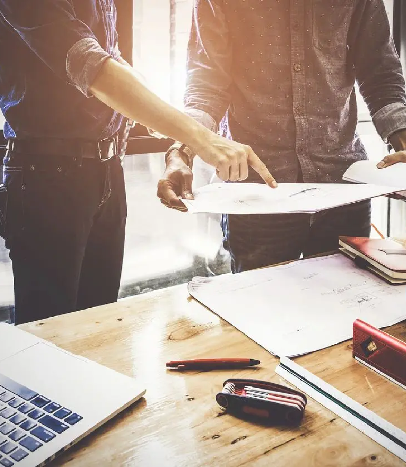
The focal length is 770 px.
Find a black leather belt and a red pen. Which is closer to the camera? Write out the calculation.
Black leather belt: at (65, 147), depth ≈ 177.2 cm
Red pen: at (212, 364), depth ≈ 117.7 cm
Compare the depths: 117.7 < 177.2
Closer to the camera: red pen
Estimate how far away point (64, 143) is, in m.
1.770
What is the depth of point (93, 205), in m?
1.843
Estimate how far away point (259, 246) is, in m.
1.824
